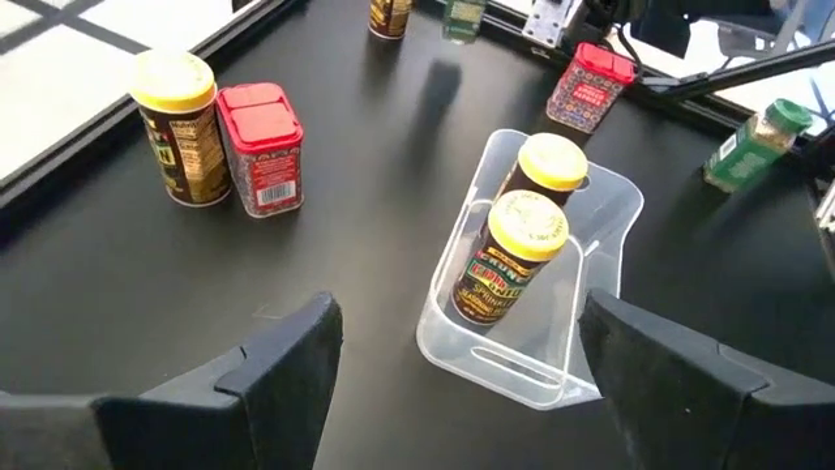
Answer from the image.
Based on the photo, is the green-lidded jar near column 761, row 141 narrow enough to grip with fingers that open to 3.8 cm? no
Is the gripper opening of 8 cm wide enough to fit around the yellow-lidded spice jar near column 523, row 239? yes
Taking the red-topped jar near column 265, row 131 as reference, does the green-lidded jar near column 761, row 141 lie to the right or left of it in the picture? right
